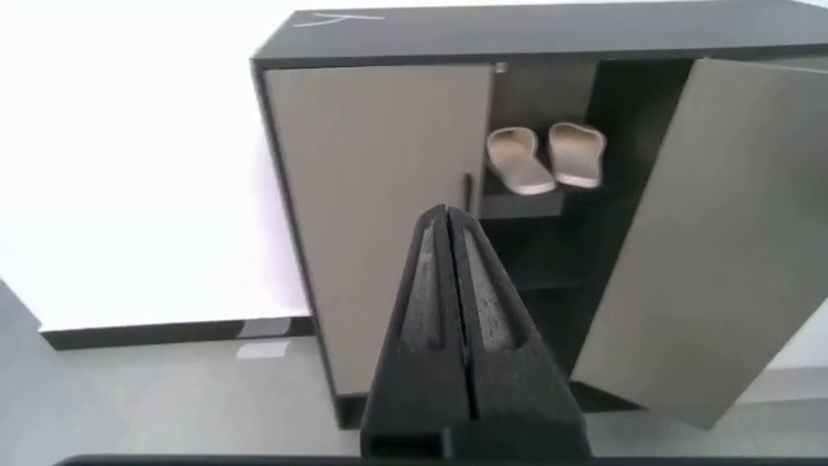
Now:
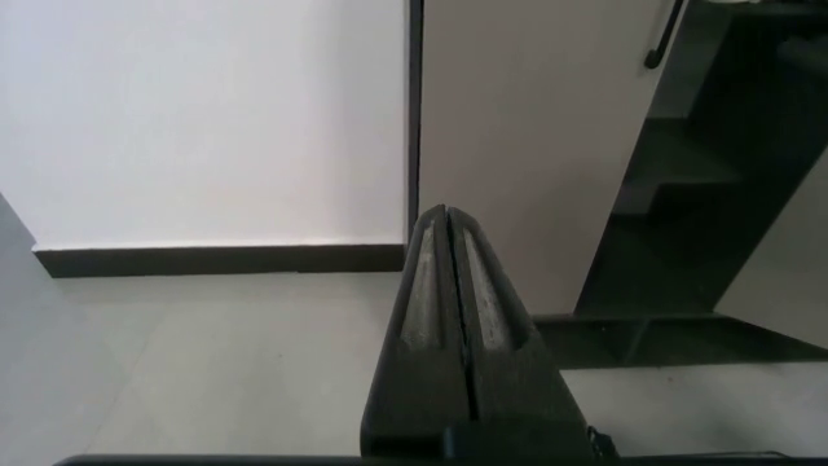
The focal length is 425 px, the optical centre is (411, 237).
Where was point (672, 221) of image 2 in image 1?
[552, 298]
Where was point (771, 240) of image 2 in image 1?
[594, 335]
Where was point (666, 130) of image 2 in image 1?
[537, 234]
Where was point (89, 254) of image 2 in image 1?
[86, 331]
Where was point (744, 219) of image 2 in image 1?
[581, 315]
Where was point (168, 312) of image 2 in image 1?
[153, 378]
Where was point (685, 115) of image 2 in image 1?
[555, 219]
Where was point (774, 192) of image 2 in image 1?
[593, 302]
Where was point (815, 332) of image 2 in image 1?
[636, 395]
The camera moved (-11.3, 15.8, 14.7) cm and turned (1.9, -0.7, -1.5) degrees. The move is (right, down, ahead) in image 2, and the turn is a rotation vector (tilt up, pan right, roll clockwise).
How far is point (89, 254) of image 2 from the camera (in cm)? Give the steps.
Same point in image 1: (86, 331)
Lens distortion: small
Without the rotation = (86, 331) rotated by (-1.9, 0.7, 1.5) degrees = (89, 336)
Disparity in y = 336 - 254 = 82 px
Pixels from centre = 336 - 237 = 99 px
Depth = (focal length * move down - pixels from centre * move ahead) / disparity = (425 * 15.8 - 99 * 14.7) / 82 = (6715 - 1455.3) / 82 = 5259.7 / 82 = 64.1 cm
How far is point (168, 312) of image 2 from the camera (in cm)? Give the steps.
Same point in image 1: (153, 378)
Lens distortion: small
Without the rotation = (153, 378) rotated by (-1.9, 0.7, 1.5) degrees = (153, 386)
Disparity in y = 386 - 312 = 74 px
Pixels from centre = 386 - 237 = 149 px
Depth = (focal length * move down - pixels from centre * move ahead) / disparity = (425 * 15.8 - 149 * 14.7) / 74 = (6715 - 2190.3) / 74 = 4524.7 / 74 = 61.1 cm
